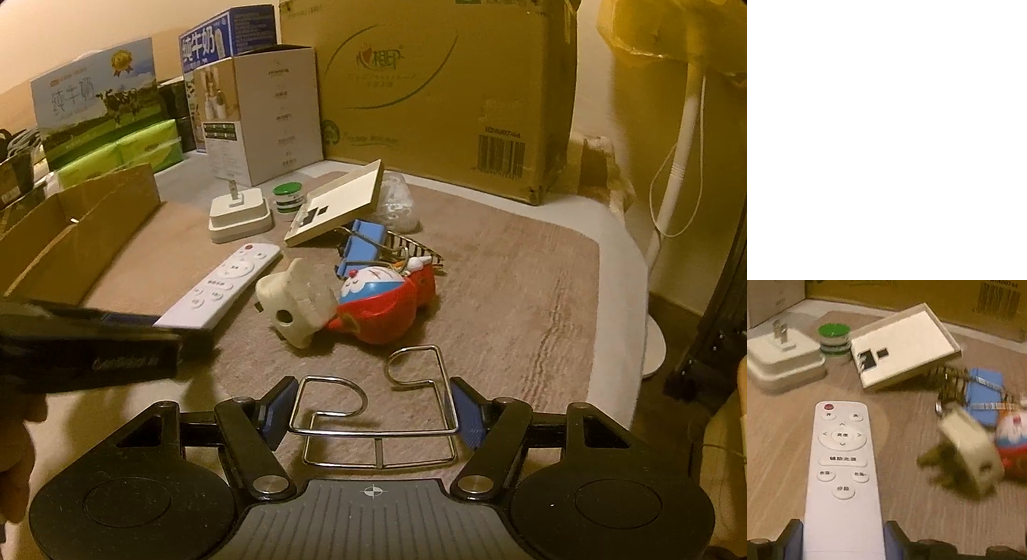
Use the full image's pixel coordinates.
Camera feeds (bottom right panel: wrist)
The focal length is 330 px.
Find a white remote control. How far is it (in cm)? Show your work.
Position in the image: (842, 472)
Edges: (806, 493), (879, 495)
Size in pixels = √((879 − 806)² + (495 − 493)²) = 73 px
True size ≈ 3.4 cm
Depth = focal length × true size ÷ size in pixels = 330 × 3.4 ÷ 73 = 15.4 cm
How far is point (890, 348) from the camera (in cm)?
29.2
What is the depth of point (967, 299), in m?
0.37
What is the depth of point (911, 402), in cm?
26.4
